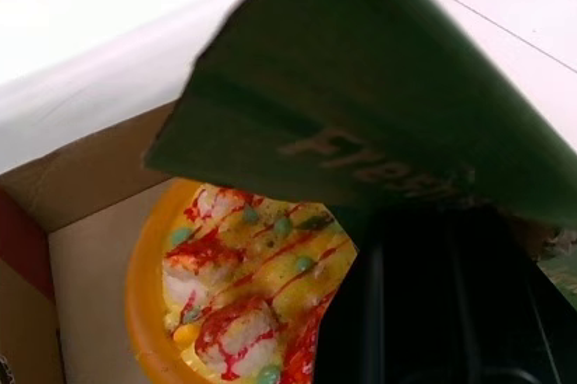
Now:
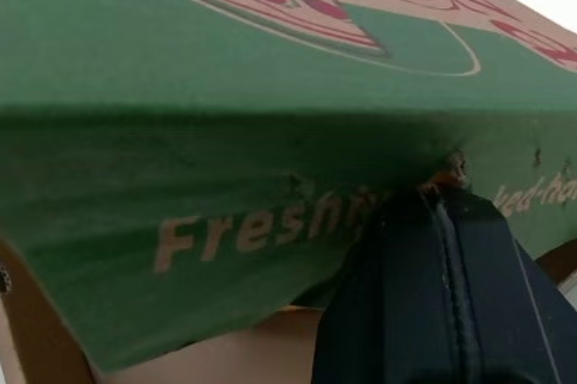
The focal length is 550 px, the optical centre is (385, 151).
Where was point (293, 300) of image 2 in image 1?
on the gripper
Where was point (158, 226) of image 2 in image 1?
on the gripper
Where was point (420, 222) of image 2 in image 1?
on the gripper
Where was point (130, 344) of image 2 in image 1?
on the gripper
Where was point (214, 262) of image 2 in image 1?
on the gripper
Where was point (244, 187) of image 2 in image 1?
on the gripper
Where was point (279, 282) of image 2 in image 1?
on the gripper
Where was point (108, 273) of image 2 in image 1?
on the gripper
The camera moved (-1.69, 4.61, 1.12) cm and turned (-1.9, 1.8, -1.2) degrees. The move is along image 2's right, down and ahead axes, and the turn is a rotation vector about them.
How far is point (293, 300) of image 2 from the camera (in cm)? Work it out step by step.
Match in image 1: it moves with the camera, so can't triangulate
Depth: about 9.1 cm
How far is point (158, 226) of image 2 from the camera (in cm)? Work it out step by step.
Match in image 1: it moves with the camera, so can't triangulate
Depth: about 6.3 cm
